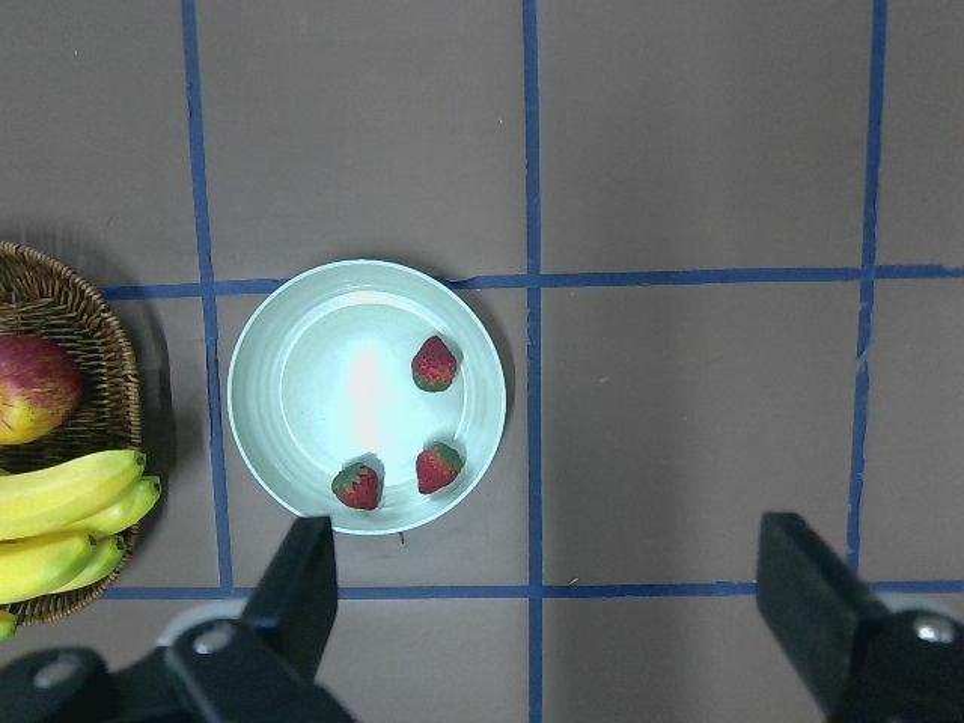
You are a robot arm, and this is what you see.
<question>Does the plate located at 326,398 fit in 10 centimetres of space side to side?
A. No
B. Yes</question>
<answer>A. No</answer>
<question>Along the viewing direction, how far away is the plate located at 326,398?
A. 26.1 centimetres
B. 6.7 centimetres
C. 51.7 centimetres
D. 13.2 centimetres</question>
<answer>C. 51.7 centimetres</answer>
